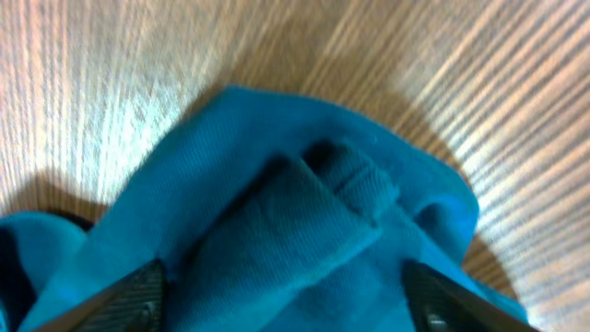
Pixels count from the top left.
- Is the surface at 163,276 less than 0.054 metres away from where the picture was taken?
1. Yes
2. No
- 2.
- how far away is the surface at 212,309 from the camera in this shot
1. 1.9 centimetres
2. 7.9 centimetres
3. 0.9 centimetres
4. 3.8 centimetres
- 2.
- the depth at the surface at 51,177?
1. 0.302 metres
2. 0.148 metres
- 2.
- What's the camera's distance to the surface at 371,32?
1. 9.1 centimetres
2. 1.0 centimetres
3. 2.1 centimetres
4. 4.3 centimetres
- 1.
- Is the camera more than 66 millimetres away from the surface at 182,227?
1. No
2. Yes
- 2.
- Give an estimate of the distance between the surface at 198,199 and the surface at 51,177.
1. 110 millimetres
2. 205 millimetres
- 1.
